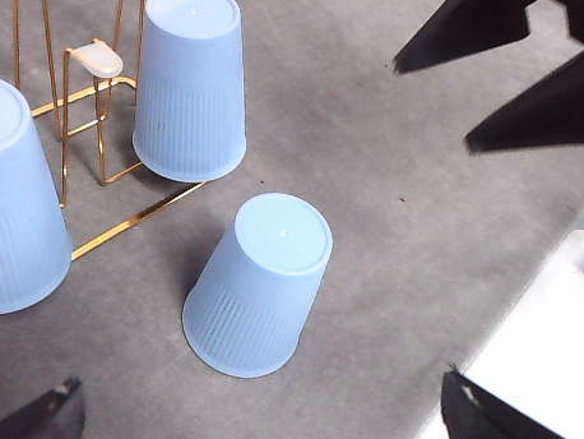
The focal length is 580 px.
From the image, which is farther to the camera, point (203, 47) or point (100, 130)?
point (100, 130)

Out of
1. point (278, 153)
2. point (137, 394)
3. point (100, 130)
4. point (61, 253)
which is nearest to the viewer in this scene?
point (61, 253)

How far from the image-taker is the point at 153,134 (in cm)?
38.8

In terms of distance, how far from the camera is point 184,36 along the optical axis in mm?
337

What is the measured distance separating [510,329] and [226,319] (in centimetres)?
25.3

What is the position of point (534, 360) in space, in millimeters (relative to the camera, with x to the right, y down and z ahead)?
(189, 110, 457)

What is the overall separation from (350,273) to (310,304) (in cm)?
12.2

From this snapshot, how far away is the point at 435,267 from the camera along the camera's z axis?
0.487m

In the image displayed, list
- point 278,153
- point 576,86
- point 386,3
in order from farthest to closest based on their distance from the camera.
point 386,3 > point 278,153 > point 576,86

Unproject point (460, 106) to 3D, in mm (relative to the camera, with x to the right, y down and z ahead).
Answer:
(180, -120, 637)

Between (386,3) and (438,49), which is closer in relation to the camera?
(438,49)

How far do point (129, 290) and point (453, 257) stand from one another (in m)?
0.272

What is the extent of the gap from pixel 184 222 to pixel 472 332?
0.786 feet

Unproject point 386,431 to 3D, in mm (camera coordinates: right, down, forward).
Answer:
(64, 142, 384)

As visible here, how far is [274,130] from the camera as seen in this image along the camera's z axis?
0.531m

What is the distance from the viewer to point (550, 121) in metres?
0.196

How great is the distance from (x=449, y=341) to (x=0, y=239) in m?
0.322

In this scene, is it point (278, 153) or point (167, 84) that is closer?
point (167, 84)

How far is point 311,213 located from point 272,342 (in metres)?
0.088

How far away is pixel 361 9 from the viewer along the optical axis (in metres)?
0.695

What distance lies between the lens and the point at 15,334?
0.349 metres

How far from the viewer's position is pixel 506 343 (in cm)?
45.9

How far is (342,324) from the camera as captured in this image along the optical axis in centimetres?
42.5
